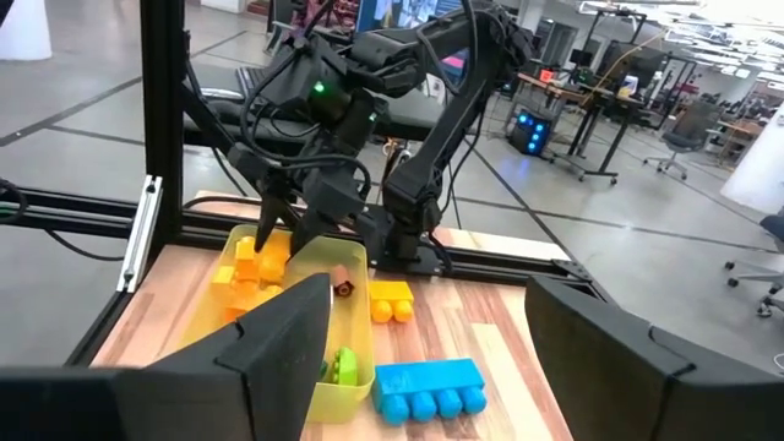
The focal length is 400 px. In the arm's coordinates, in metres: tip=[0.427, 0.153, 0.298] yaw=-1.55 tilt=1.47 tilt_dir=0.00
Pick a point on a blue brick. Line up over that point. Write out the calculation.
Blue brick: at (423, 390)
Spot straight below the gripper: below the picture
Gap right in the picture ≈ 0.085 m
Gap up in the picture ≈ 0.215 m
Picture right, in the arm's axes = (cos(yaw), sin(yaw)) = (cos(-1.55), sin(-1.55)) = (0.021, -1.000)
Picture up, in the arm's axes = (-sin(yaw), cos(yaw)) = (1.000, 0.021)
Move = gap right × picture right + gap up × picture up = 0.085 × (0.021, -1.000) + 0.215 × (1.000, 0.021) = (0.217, -0.080) m
Goal = tip + move = (0.427, 0.153) + (0.217, -0.080) = (0.644, 0.073) m
Distance to move = √(0.217² + (-0.080)²) = 0.231 m
Already lined up (within 0.02 m)? 0.231 ≥ 0.02, so no
